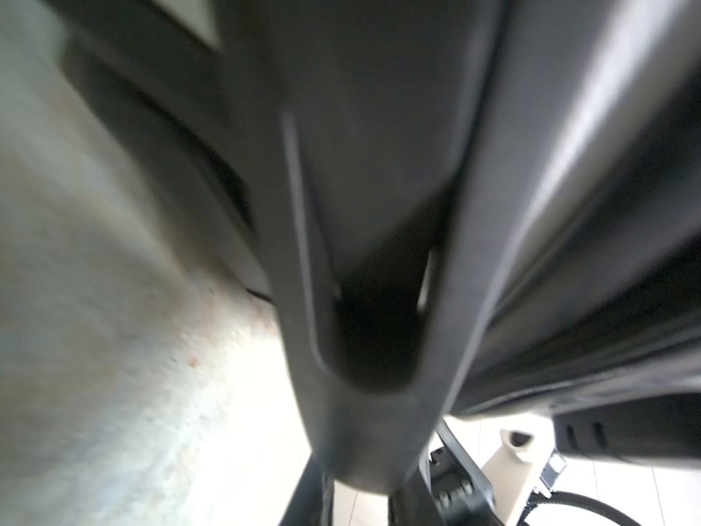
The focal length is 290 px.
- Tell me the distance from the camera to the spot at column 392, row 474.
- About 2.3 inches from the camera.
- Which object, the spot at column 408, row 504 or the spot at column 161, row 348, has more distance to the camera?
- the spot at column 161, row 348
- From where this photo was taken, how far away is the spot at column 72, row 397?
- The spot at column 72, row 397 sits about 2.5 inches away.
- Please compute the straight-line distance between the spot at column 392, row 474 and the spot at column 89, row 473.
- approx 2.8 inches
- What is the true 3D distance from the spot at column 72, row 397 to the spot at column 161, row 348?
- Approximately 0.8 inches.
